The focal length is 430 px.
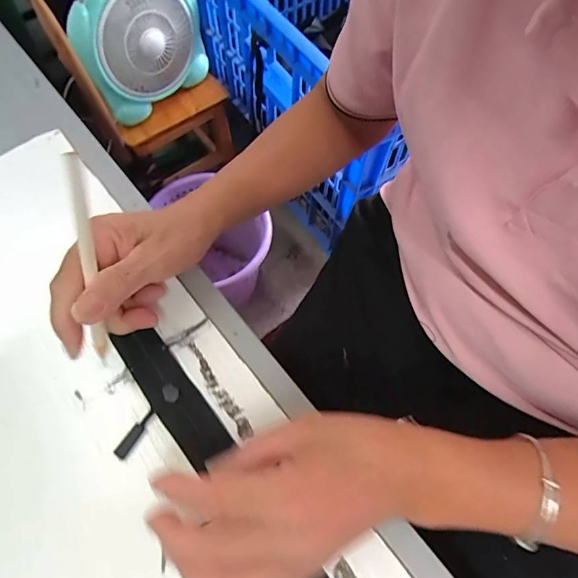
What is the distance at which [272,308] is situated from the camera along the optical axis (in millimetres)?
1127

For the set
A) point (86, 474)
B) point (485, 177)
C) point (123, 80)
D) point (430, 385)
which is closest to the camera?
point (485, 177)

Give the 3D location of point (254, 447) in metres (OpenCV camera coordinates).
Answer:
(-0.021, 0.094, 0.266)

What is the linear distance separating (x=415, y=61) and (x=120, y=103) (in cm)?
66.6

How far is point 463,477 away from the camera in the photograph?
10.18 inches

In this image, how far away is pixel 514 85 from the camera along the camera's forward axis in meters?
0.214

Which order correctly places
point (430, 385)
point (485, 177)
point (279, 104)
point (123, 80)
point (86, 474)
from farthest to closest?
1. point (279, 104)
2. point (123, 80)
3. point (430, 385)
4. point (86, 474)
5. point (485, 177)

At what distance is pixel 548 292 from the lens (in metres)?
0.277

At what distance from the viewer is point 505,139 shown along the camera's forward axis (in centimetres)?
23.0

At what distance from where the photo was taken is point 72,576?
270 millimetres

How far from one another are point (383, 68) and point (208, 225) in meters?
0.171

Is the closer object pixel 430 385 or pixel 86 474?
pixel 86 474

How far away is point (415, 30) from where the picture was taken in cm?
24.1

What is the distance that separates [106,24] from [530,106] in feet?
2.197

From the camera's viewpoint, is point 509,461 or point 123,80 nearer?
point 509,461

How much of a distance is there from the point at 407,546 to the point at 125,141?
0.774 metres

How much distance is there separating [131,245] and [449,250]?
22.5 centimetres

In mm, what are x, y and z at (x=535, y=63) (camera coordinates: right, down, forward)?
(118, -108, 203)

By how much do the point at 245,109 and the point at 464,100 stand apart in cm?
88.2

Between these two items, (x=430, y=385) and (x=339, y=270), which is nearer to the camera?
(x=430, y=385)

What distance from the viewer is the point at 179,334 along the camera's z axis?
33.2 cm

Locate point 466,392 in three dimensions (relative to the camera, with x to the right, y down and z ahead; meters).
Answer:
(0.162, 0.094, 0.407)

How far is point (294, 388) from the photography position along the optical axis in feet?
1.051
